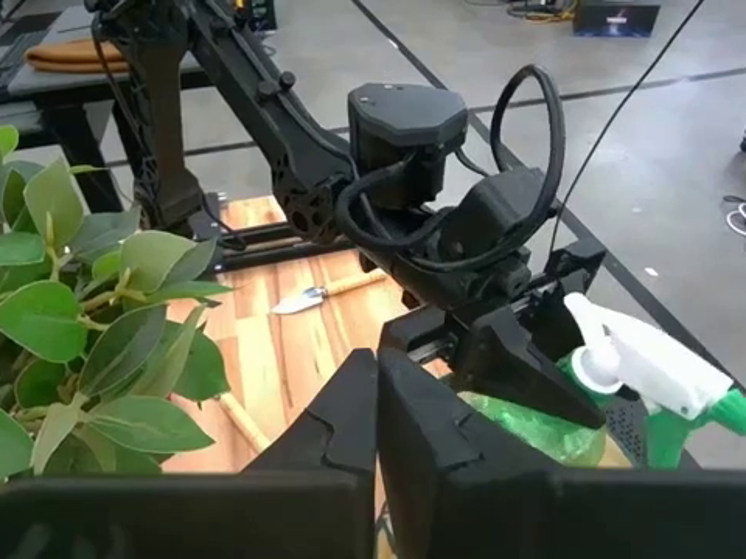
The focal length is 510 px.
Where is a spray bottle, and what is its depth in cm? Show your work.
Position in the image: (631, 356)
Edges: (568, 295), (695, 428)
Size in the image = sqrt((695 - 568)^2 + (428 - 295)^2) = 184 px
Actual size ≈ 8.6 cm
Distance from the camera = focal length * actual size / size in the image = 510 * 8.6 / 184 = 23.8 cm
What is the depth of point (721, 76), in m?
3.092
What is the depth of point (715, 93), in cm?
292.1
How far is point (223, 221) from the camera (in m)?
0.836
